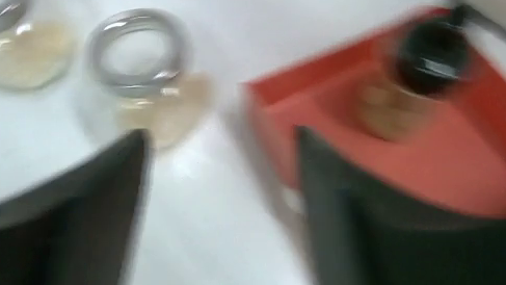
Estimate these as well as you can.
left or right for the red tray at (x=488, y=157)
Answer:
Right, as far as I can tell.
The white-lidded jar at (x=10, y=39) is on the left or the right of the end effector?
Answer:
Left.
